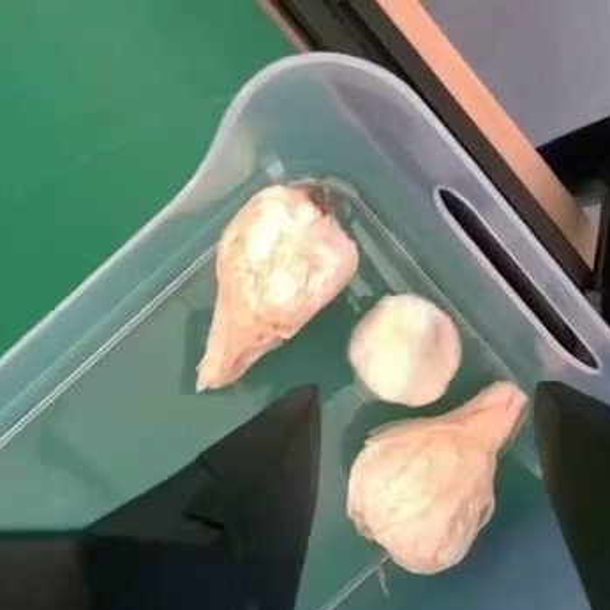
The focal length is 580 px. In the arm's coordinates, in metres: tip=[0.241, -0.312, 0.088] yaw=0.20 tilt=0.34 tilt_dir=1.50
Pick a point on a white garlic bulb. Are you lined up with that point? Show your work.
White garlic bulb: pixel (406, 351)
Spot straight below the gripper: (381, 375)
Error right in the image ≈ 0.007 m
Error up in the image ≈ 0.008 m
Image right, in the arm's axes = (cos(yaw), sin(yaw)) = (cos(0.20), sin(0.20)) = (0.980, 0.199)
Image up, in the arm's axes = (-sin(yaw), cos(yaw)) = (-0.199, 0.980)
Move = error right × image right + error up × image up = 0.007 × (0.980, 0.199) + 0.008 × (-0.199, 0.980) = (0.005, 0.009) m
New position = tip + move = (0.241, -0.312) + (0.005, 0.009) = (0.246, -0.303) m
Distance to move = √(0.005² + 0.009²) = 0.010 m
Lined up (within 0.02 m)? 0.010 < 0.02, so yes
